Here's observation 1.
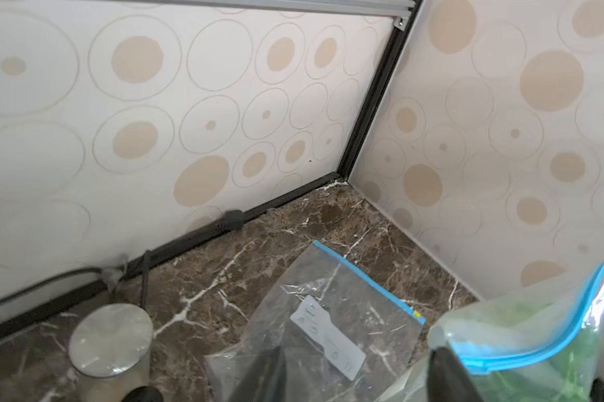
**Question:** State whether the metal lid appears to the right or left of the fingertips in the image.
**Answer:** left

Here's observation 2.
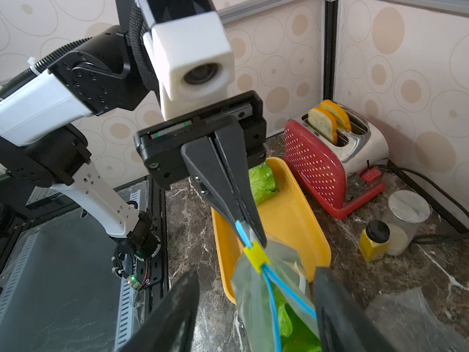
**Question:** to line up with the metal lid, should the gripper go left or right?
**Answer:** right

